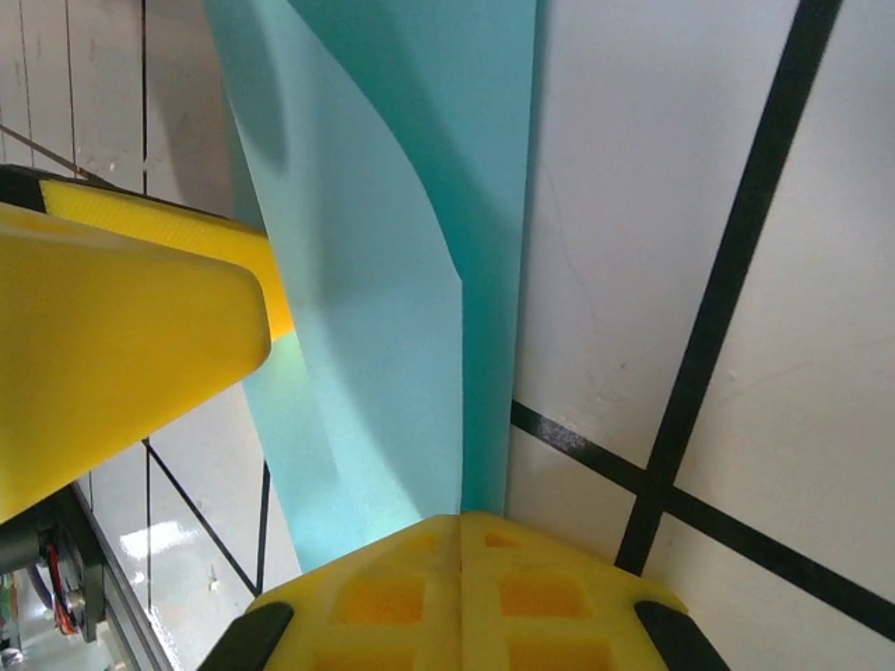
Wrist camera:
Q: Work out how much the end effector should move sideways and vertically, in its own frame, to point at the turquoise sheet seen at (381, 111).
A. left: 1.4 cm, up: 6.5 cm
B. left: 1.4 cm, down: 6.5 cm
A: A.
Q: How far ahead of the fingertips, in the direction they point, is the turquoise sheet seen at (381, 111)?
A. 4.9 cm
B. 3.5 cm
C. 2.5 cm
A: B.
